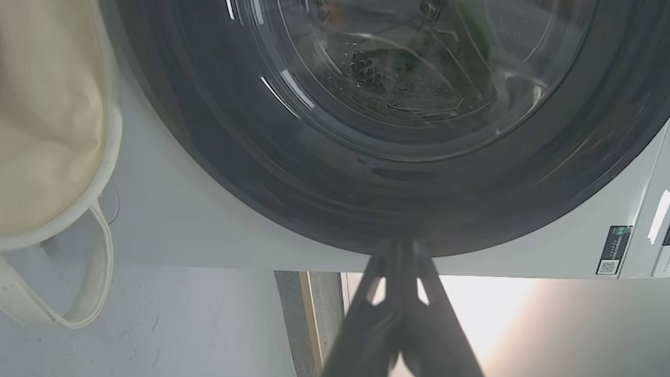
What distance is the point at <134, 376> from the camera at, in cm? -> 79.1 centimeters
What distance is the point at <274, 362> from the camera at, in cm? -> 143.9 centimeters
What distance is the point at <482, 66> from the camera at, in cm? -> 38.2 centimeters
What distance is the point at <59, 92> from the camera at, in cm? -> 41.6 centimeters
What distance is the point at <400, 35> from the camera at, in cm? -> 39.9 centimeters
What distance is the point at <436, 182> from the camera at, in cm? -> 41.0 centimeters
